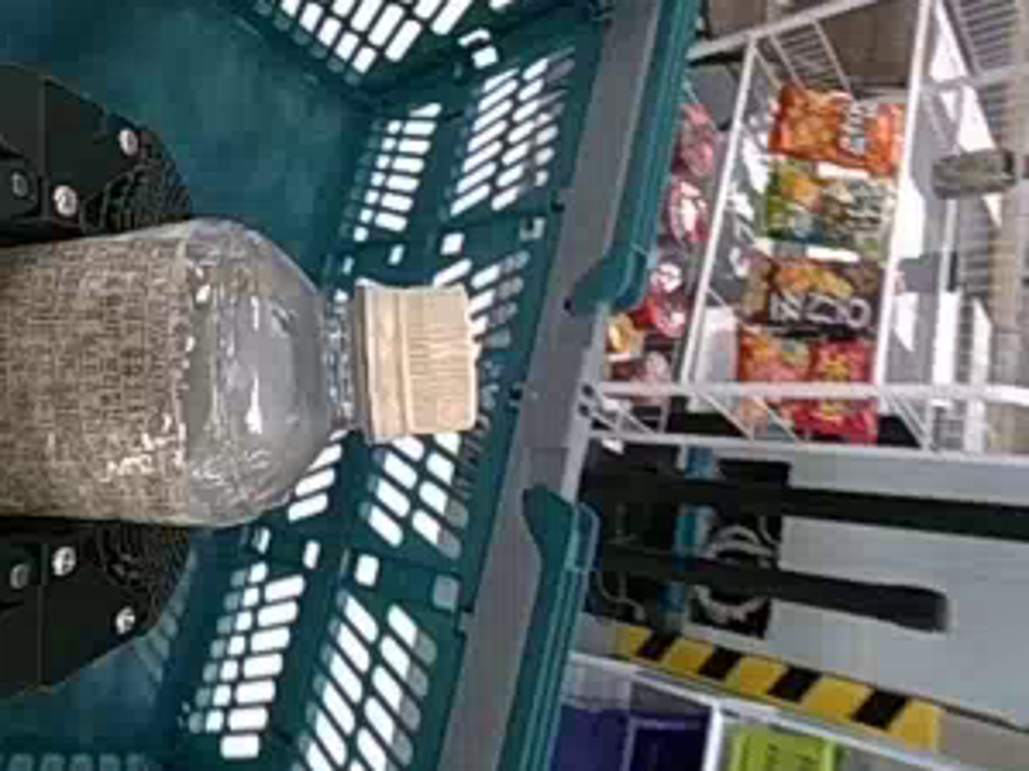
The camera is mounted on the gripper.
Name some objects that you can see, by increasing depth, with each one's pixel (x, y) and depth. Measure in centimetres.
red snack bag: [855, 421], 118.2 cm
red snack bag: [762, 356], 124.2 cm
green snack bag: [855, 215], 128.7 cm
green snack bag: [793, 197], 131.8 cm
red snack bag: [837, 129], 134.1 cm
red snack bag: [662, 311], 142.2 cm
red snack bag: [655, 366], 142.7 cm
red snack bag: [686, 211], 146.9 cm
red snack bag: [696, 132], 153.3 cm

